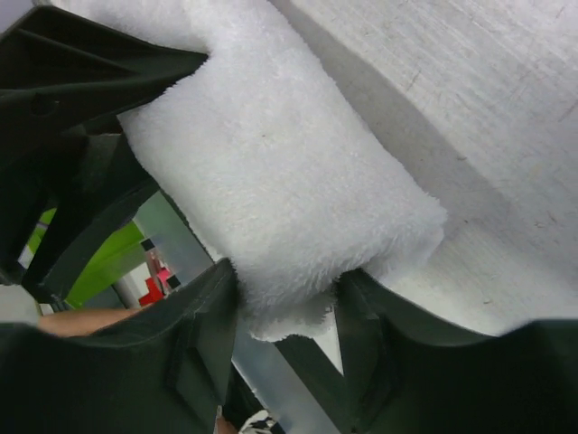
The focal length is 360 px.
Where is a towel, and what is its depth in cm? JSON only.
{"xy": [285, 185], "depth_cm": 13.6}
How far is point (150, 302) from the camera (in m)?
1.14
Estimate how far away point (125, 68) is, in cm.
15.2
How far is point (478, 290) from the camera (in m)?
0.17
